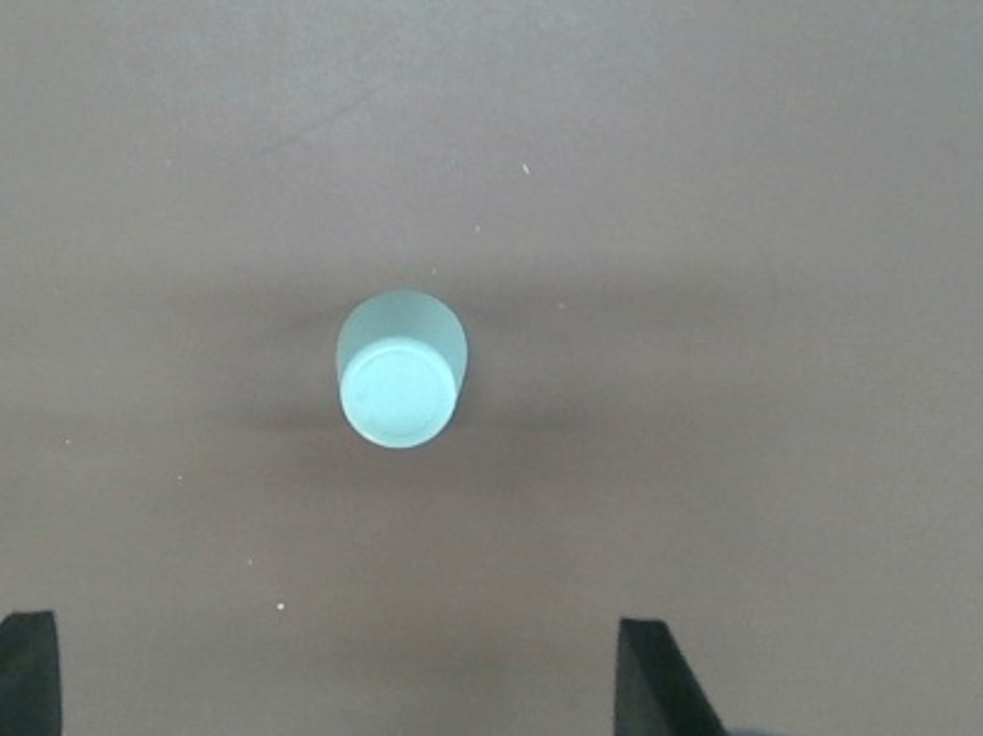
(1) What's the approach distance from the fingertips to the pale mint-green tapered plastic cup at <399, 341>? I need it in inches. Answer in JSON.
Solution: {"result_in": 11.6}
